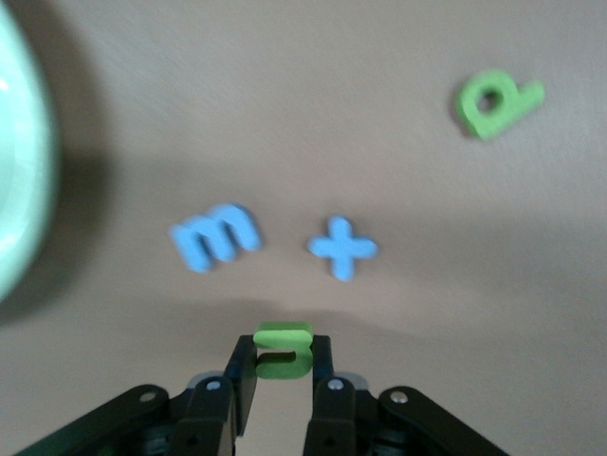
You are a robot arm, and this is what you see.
| depth reading for the spot at (535, 286) | 17.9 centimeters |
| depth at the spot at (106, 315) | 19.1 centimeters |
| distance the spot at (233, 143) to the spot at (106, 315) | 11.2 centimeters |
